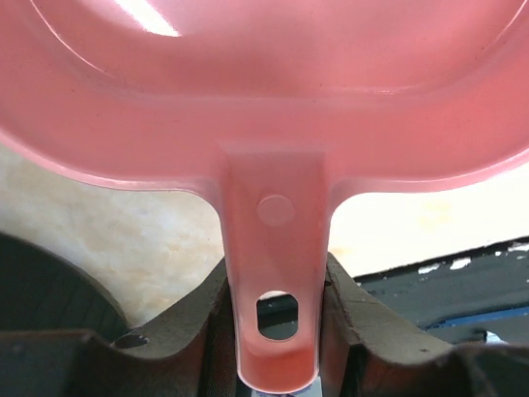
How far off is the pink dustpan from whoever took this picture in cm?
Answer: In camera coordinates, the pink dustpan has a depth of 11 cm.
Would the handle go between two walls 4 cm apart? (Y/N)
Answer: Y
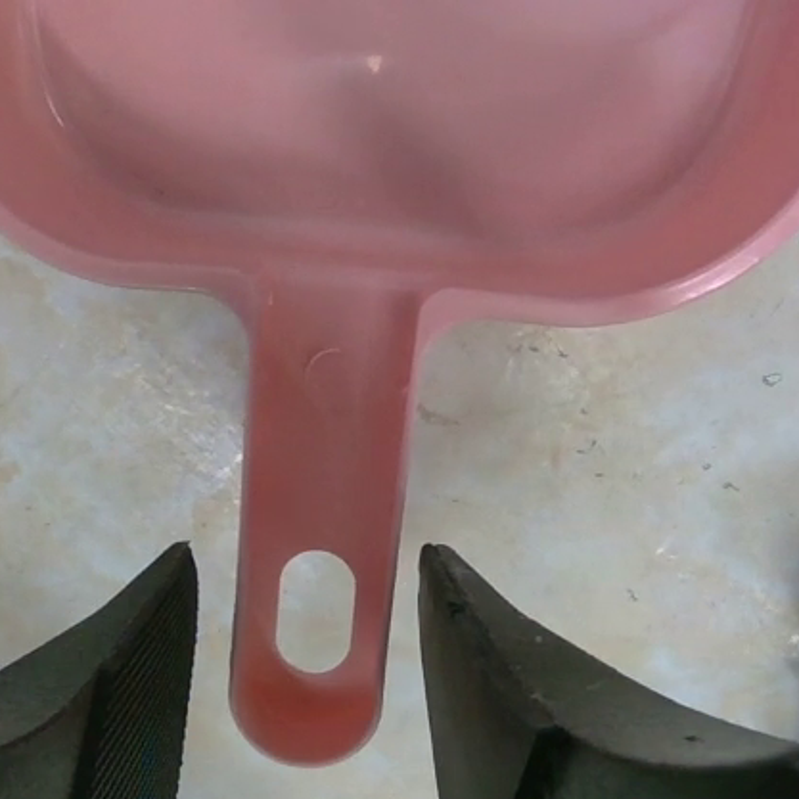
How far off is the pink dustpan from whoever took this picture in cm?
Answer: In camera coordinates, the pink dustpan has a depth of 15 cm.
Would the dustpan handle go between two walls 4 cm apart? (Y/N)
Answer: Y
